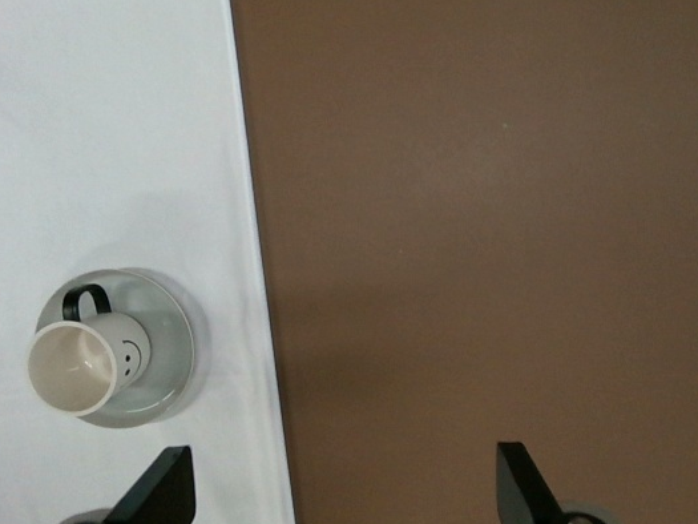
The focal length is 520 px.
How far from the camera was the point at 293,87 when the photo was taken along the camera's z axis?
0.57 metres

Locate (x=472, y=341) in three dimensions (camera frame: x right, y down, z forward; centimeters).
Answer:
(13.9, 8.9, 56.9)

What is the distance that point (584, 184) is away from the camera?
543 millimetres

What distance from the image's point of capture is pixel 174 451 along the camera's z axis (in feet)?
0.46

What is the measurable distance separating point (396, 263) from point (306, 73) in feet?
0.75

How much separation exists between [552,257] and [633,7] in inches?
10.87

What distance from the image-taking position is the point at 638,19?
523mm

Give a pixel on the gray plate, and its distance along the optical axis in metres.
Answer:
(170,345), 0.601 metres

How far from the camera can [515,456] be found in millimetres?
132

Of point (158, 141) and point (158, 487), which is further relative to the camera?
point (158, 141)

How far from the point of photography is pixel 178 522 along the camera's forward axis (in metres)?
0.14

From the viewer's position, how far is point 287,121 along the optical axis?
57.0 cm

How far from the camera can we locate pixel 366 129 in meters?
0.56

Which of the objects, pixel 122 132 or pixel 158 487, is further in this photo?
pixel 122 132

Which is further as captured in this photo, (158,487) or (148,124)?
(148,124)

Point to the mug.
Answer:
(77,367)

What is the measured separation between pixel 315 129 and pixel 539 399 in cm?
39.2

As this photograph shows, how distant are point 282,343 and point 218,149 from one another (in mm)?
229

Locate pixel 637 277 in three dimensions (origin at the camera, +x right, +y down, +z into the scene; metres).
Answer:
(0.317, 0.017, 0.545)
